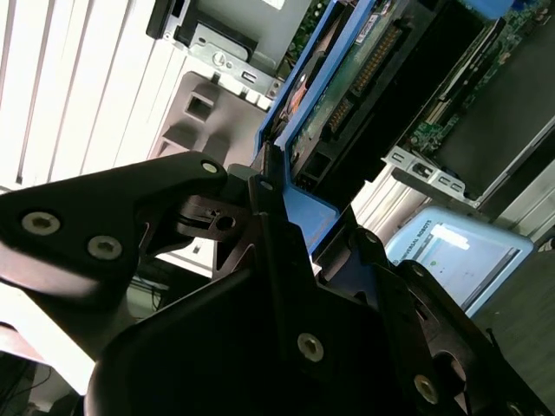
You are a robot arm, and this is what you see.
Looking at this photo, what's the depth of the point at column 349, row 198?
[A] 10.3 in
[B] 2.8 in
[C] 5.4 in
[C] 5.4 in
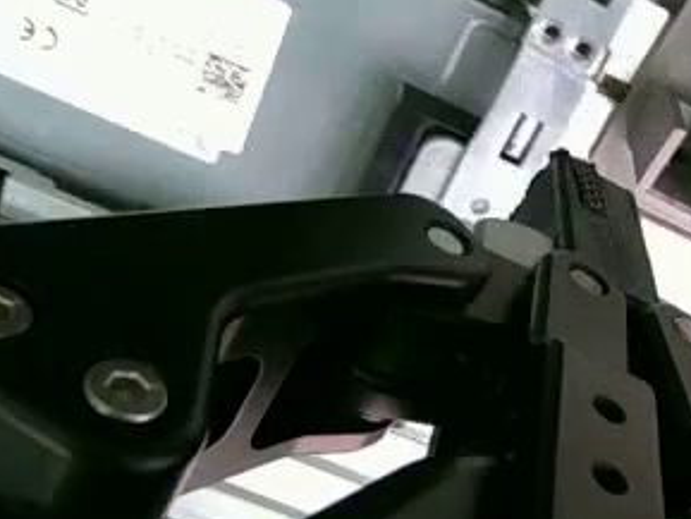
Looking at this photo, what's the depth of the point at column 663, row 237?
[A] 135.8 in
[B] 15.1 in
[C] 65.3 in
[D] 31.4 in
[B] 15.1 in
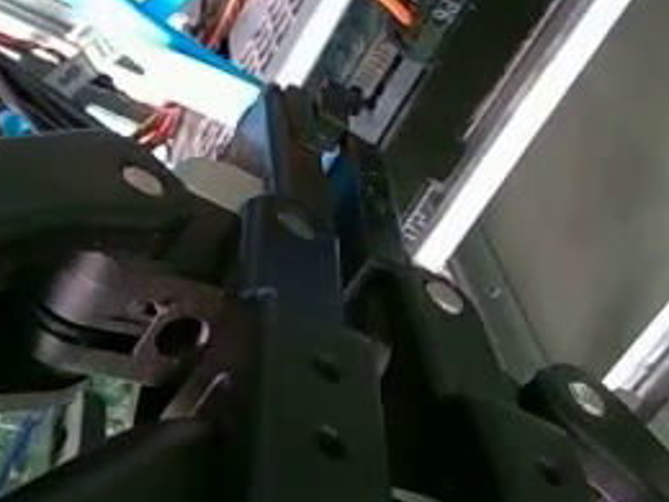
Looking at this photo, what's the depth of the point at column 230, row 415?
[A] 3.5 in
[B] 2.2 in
[A] 3.5 in
